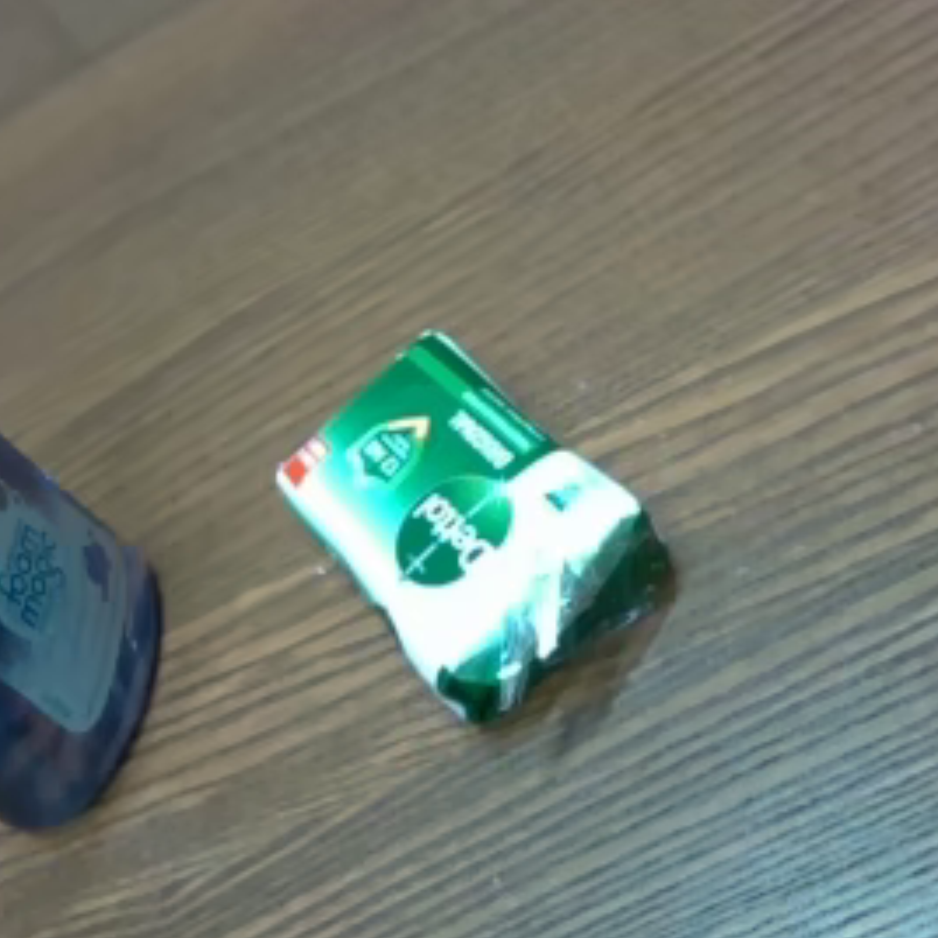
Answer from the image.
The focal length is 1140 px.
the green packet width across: 4.9 centimetres
